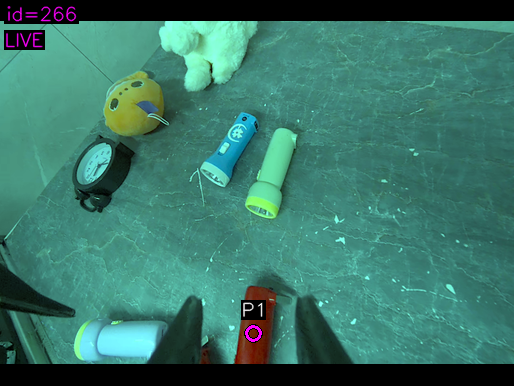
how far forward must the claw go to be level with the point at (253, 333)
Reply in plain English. I'd say 11.7 cm.
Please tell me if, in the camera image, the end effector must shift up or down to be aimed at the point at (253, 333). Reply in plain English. Go down to aim at the point at (253, 333).
